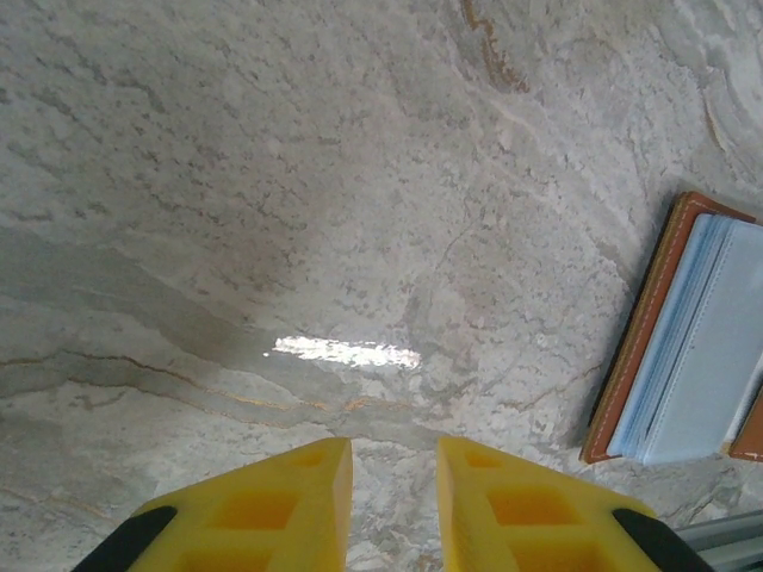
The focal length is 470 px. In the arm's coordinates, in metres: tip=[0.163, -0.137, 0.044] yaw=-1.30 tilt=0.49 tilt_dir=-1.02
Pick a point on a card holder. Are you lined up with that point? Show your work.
Card holder: pixel (692, 347)
Where the gripper would land: (332, 381)
Offset right in the image ≈ 0.128 m
Offset up in the image ≈ -0.012 m (measured parallel to the ground, though from here the point appears above the landing spot)
Image right, in the arm's axes = (cos(yaw), sin(yaw)) = (cos(-1.30), sin(-1.30)) = (0.267, -0.964)
Image up, in the arm's axes = (-sin(yaw), cos(yaw)) = (0.964, 0.267)
Move = offset right · image right + offset up · image up = 0.128 · (0.267, -0.964) + (-0.012) · (0.964, 0.267) = (0.023, -0.127) m
Target = tip + move = (0.163, -0.137) + (0.023, -0.127) = (0.186, -0.264) m
Length of the move = √(0.023² + (-0.127)²) = 0.129 m
Lined up (within 0.02 m)? 0.129 ≥ 0.02, so no
